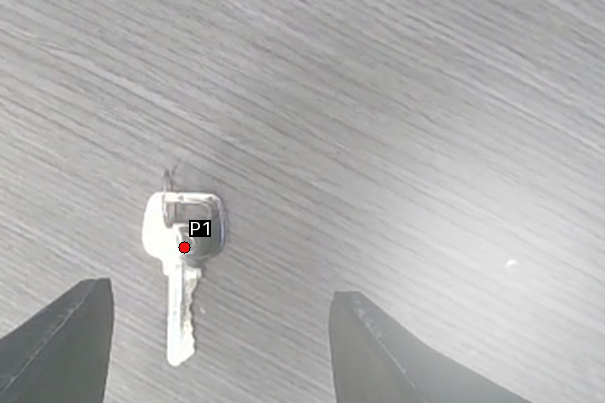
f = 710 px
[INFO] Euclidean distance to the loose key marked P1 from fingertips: 2.5 inches
